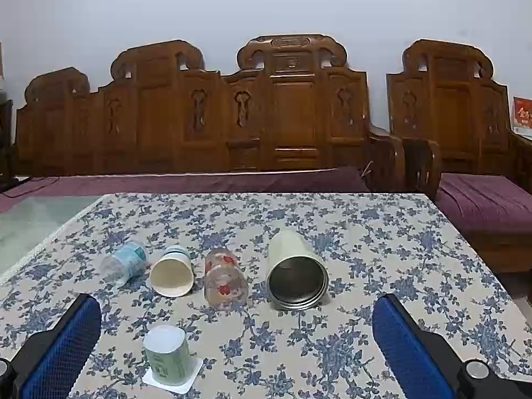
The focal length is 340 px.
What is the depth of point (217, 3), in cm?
147.8
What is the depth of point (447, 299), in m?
0.45
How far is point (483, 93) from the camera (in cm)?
128.4
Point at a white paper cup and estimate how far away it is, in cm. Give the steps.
Pixel: (173, 271)
Edges: (150, 271), (192, 271)
Size in pixels = 192 - 150 = 42 px
Real size ≈ 6.8 cm
Distance from the camera = focal length × real size / size in pixels = 340 × 6.8 / 42 = 55.0 cm
